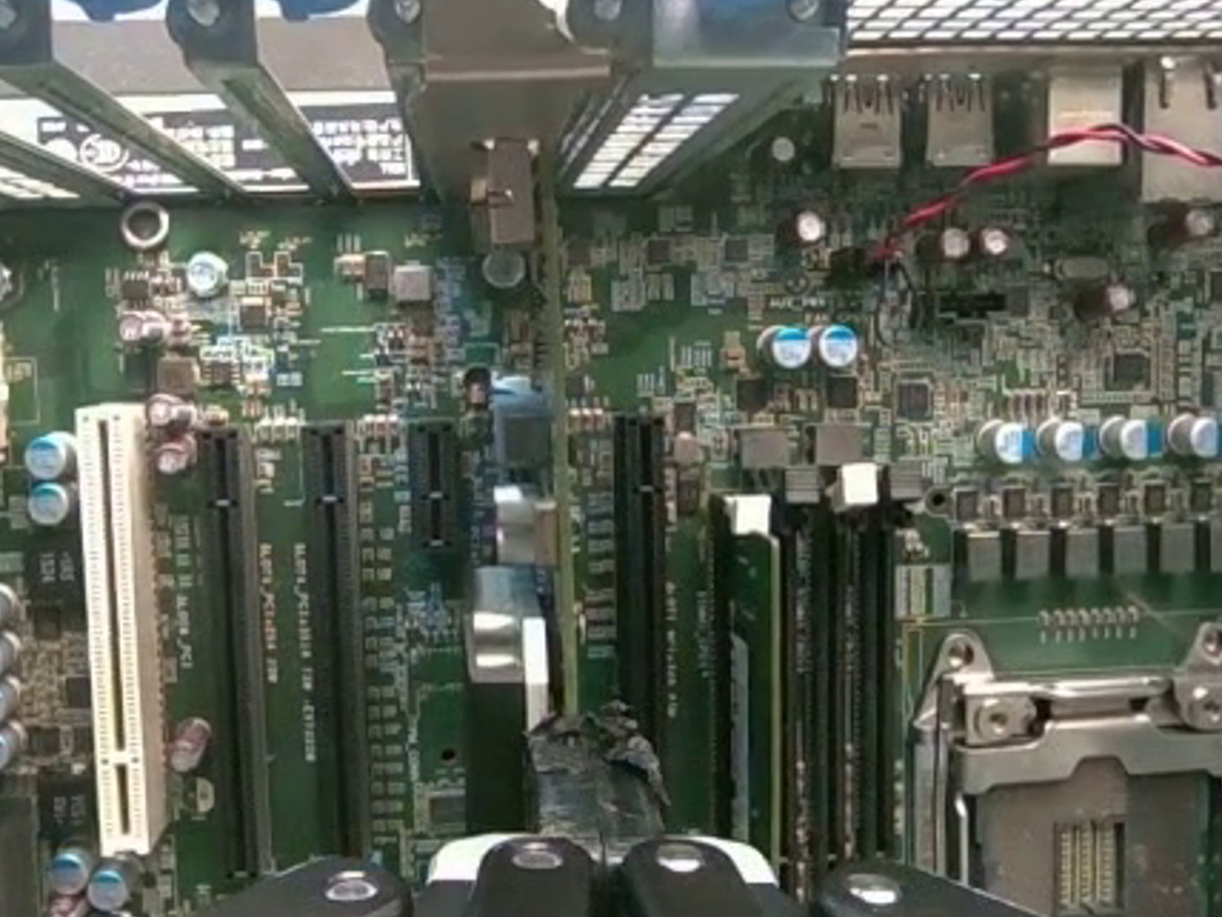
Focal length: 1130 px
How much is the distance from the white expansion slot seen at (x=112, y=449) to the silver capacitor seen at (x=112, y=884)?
around 0.087 metres
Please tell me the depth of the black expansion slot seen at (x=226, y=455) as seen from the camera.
around 0.220 metres
